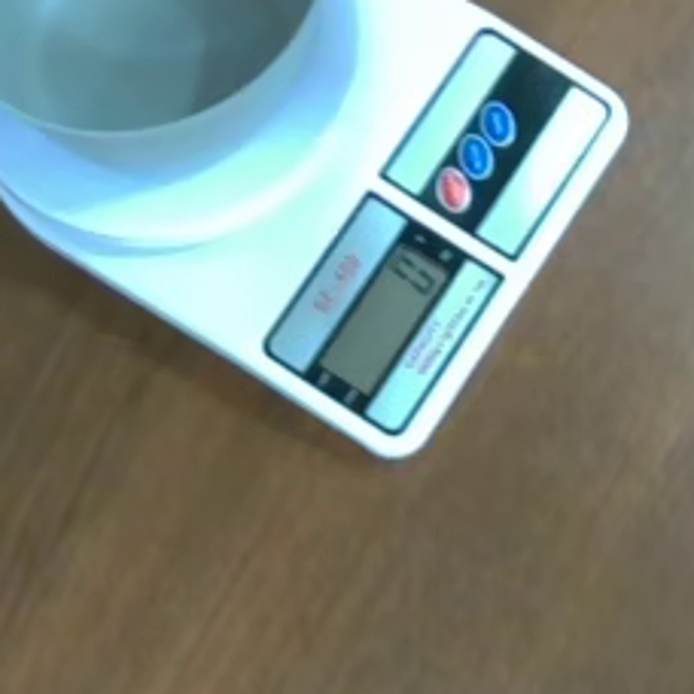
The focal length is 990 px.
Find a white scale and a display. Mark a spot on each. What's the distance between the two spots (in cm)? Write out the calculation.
White scale: at (333, 248), depth ≈ 33.6 cm
Display: at (394, 302), depth ≈ 33.4 cm
Gap in the image plane ≈ 2.8 cm
Depth gap = 33.6 − 33.4 = 0.2 cm
Distance = √(gap in the image plane² + depth gap²) = √(2.8² + 0.2²) = 2.8 cm
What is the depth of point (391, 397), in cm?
32.9
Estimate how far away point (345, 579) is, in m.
0.34
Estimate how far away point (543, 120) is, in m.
0.34
